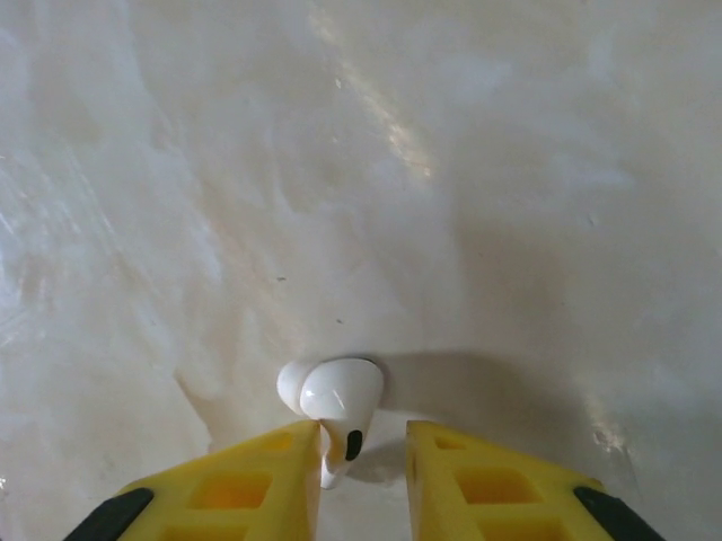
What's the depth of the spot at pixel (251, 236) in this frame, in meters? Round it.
0.10 meters.
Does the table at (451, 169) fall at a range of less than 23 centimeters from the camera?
yes
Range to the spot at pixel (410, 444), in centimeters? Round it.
The camera is 8 centimeters from the spot at pixel (410, 444).
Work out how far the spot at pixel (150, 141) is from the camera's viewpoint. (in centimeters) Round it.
Estimated at 10 centimeters.
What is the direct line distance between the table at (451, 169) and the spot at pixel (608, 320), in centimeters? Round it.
About 4 centimeters, straight-line.
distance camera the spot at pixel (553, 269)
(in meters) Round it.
It's about 0.09 meters away.
